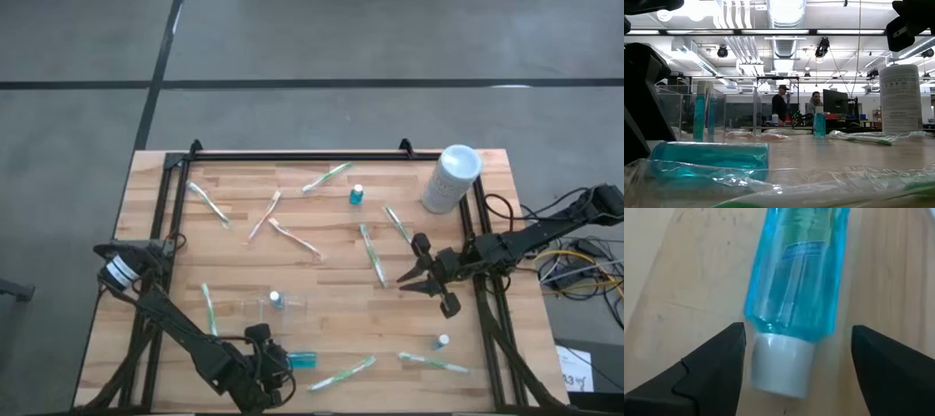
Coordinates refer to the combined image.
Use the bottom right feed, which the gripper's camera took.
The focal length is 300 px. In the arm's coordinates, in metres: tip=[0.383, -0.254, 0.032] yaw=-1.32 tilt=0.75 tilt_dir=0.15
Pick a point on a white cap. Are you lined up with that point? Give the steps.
White cap: at (778, 364)
Spot straight below the gripper: (799, 336)
Offset right in the image: about -0.008 m
Offset up in the image: about -0.010 m
Image right, in the arm's axes = (cos(yaw), sin(yaw)) = (cos(-1.32), sin(-1.32)) = (0.248, -0.969)
Image up, in the arm's axes = (-sin(yaw), cos(yaw)) = (0.969, 0.248)
Move = offset right * image right + offset up * image up = -0.008 * (0.248, -0.969) + (-0.010) * (0.969, 0.248) = (-0.012, 0.005) m
Goal = tip + move = (0.383, -0.254) + (-0.012, 0.005) = (0.371, -0.249) m
Length of the move = sqrt((-0.012)^2 + 0.005^2) = 0.013 m
Lined up (within 0.02 m)? 0.013 < 0.02, so yes
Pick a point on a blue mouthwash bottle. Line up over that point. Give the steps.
Blue mouthwash bottle: at (796, 254)
Spot straight below the gripper: (799, 336)
Offset right in the image: about -0.002 m
Offset up in the image: about 0.029 m
Image right, in the arm's axes = (cos(yaw), sin(yaw)) = (cos(-1.32), sin(-1.32)) = (0.248, -0.969)
Image up, in the arm's axes = (-sin(yaw), cos(yaw)) = (0.969, 0.248)
Move = offset right * image right + offset up * image up = -0.002 * (0.248, -0.969) + 0.029 * (0.969, 0.248) = (0.028, 0.009) m
Goal = tip + move = (0.383, -0.254) + (0.028, 0.009) = (0.411, -0.245) m
Length of the move = sqrt(0.028^2 + 0.009^2) = 0.029 m
Already lined up (within 0.02 m)? 0.029 >= 0.02, so no
